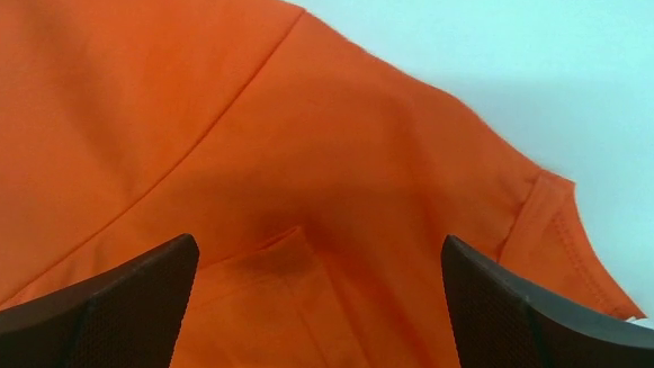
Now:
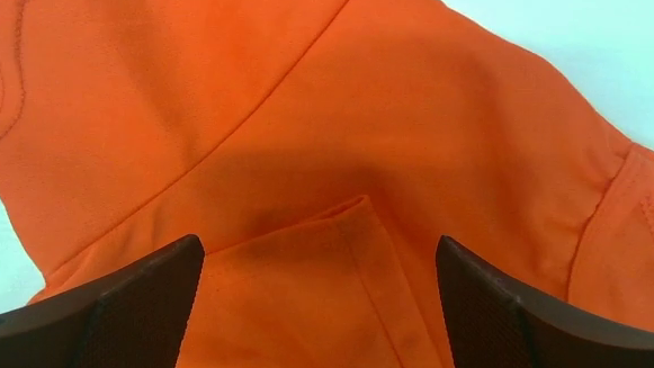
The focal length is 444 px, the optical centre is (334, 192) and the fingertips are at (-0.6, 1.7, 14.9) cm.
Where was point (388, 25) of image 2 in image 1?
[314, 69]
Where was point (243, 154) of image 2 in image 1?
[182, 191]
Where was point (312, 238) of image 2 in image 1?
[249, 269]
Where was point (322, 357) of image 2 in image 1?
out of view
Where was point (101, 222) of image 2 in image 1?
[42, 260]
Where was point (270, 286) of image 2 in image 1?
[209, 316]
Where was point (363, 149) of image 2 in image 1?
[293, 183]
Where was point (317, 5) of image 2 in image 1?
[248, 52]
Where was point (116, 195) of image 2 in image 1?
[57, 233]
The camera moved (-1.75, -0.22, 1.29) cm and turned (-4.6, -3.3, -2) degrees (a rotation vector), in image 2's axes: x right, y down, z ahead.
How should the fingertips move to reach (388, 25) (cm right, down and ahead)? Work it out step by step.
Same point in image 1: (314, 69)
Lens distortion: small
With the camera's turn undone = (314, 69) rotated by (4.6, 3.3, 2) degrees = (344, 30)
Shift in x = 344 - 388 = -44 px
Pixels from centre = 344 - 334 = 10 px
Depth = (focal length * move right - pixels from centre * move ahead) / shift = (444 * (-1.75) - 10 * 1.29) / (-44) = (-777 - 12.9) / (-44) = -789.9 / (-44) = 18.0 cm
Right of the camera = (x - centre x) * depth / focal length = (388 - 334) * 18.0 / 444 = 2.2 cm
Down from the camera = (y - centre y) * depth / focal length = (25 - 192) * 18.0 / 444 = -6.8 cm
From the fingertips = (right, down, depth) - fingertips = (2.2, -6.8, 18.0) - (-0.6, 1.7, 14.9) = (2.8, -8.5, 3.1) cm
Is that point where the fingertips would close? no
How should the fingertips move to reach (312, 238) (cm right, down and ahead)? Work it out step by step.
Same point in image 1: (249, 269)
Lens distortion: small
With the camera's turn undone = (249, 269) rotated by (4.6, 3.3, 2) degrees = (274, 230)
Shift in x = 274 - 312 = -38 px
Pixels from centre = 274 - 334 = -60 px
Depth = (focal length * move right - pixels from centre * move ahead) / shift = (444 * (-1.75) - (-60) * 1.29) / (-38) = (-777 - (-77.4)) / (-38) = -699.6 / (-38) = 18.4 cm
Right of the camera = (x - centre x) * depth / focal length = (312 - 334) * 18.4 / 444 = -0.9 cm
Down from the camera = (y - centre y) * depth / focal length = (238 - 192) * 18.4 / 444 = 1.9 cm
From the fingertips = (right, down, depth) - fingertips = (-0.9, 1.9, 18.4) - (-0.6, 1.7, 14.9) = (-0.3, 0.2, 3.5) cm
Is that point where the fingertips would close? no
